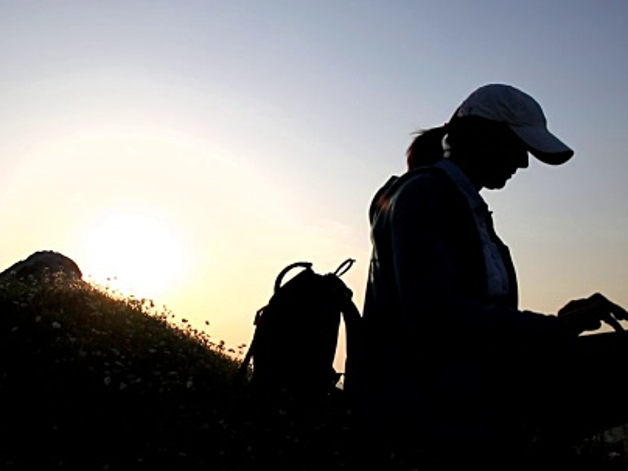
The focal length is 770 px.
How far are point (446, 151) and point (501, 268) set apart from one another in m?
0.93

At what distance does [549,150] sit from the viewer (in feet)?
17.3

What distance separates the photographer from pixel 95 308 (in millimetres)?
12926

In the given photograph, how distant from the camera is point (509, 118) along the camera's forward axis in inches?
211

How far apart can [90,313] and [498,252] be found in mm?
8875

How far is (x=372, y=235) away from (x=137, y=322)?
334 inches

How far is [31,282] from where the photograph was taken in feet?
52.5

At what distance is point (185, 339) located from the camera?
508 inches

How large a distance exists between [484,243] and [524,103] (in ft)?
3.44

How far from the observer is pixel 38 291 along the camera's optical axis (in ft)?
44.0

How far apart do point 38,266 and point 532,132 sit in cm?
1529

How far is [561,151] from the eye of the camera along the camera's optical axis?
17.2ft

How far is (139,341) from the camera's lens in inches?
472

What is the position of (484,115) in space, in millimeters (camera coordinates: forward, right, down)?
(5416, 1180, -832)

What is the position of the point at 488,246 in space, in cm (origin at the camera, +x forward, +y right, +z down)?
(520, 116, 7)

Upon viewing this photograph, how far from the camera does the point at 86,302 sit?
1323 centimetres

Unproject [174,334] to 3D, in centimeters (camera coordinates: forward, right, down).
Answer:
(1292, -236, 169)
